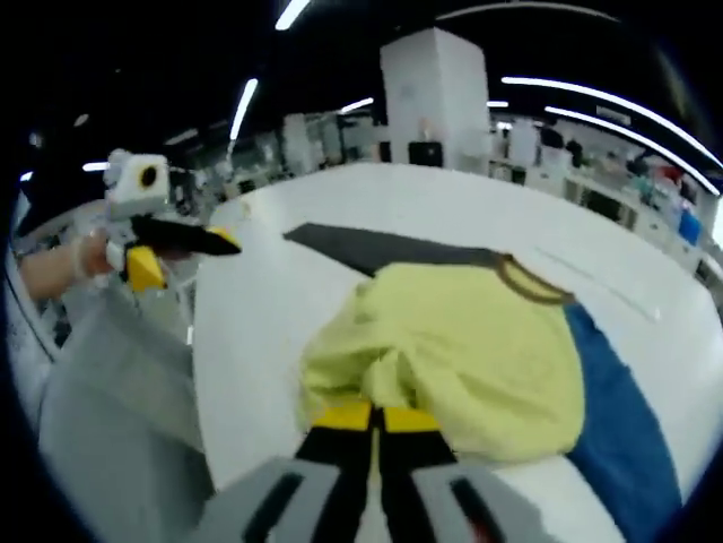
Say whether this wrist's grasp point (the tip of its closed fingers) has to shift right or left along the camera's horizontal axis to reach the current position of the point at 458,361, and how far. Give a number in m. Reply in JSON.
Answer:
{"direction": "right", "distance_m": 0.069}

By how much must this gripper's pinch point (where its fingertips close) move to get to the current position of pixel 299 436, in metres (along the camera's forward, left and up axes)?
(0.040, 0.072, -0.064)

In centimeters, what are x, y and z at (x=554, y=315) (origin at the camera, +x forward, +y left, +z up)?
(22.8, -22.3, -2.6)

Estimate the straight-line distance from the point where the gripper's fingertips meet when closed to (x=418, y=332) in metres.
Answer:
0.118

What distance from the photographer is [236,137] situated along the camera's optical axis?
12.914ft

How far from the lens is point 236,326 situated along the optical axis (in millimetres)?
287

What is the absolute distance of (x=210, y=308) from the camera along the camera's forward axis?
32.8 centimetres

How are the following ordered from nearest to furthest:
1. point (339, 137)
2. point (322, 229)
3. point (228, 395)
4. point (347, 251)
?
point (228, 395)
point (347, 251)
point (322, 229)
point (339, 137)

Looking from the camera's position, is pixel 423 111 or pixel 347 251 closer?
pixel 347 251

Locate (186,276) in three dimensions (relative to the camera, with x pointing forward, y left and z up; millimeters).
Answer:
(817, 821, 78)

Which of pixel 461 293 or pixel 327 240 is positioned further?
pixel 327 240

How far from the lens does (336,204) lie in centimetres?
69.1

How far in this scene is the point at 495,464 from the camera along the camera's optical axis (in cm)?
12.8

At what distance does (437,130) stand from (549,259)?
2601mm

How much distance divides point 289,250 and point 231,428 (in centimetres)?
35.8

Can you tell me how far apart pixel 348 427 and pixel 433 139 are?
2.958 metres

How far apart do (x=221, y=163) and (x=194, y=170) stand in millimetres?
757

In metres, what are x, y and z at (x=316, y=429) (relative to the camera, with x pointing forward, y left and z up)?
(0.085, 0.023, -0.056)

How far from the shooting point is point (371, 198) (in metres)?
0.701

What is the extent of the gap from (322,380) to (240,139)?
610.3 centimetres

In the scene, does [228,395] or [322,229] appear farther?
[322,229]

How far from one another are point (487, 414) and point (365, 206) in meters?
0.601

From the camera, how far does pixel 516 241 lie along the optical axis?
0.398 meters

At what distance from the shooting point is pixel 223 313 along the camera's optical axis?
0.313m

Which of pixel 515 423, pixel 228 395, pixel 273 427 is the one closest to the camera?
pixel 515 423

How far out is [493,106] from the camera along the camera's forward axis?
3605 mm

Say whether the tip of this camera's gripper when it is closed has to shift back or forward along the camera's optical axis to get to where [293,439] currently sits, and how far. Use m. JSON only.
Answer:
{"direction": "forward", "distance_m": 0.037}
